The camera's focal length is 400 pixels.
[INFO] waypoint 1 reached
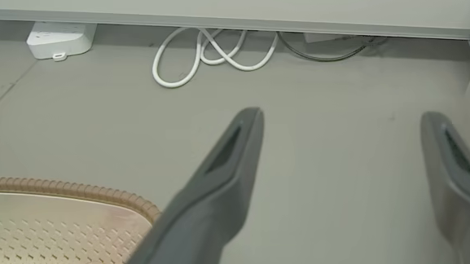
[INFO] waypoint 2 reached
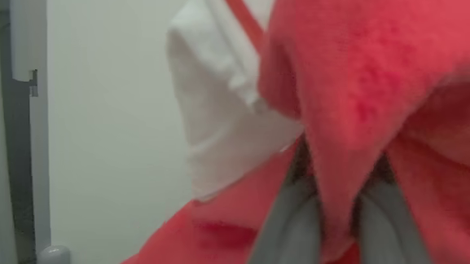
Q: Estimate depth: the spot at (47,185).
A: ~23 inches
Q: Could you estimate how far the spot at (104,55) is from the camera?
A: ~21 inches
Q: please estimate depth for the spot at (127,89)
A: ~22 inches
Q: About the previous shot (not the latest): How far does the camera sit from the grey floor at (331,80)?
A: ~25 inches
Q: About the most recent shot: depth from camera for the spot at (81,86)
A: ~21 inches
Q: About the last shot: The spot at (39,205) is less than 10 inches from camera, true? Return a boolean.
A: False
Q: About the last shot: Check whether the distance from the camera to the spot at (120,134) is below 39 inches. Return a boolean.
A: True
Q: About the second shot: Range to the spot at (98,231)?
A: ~26 inches
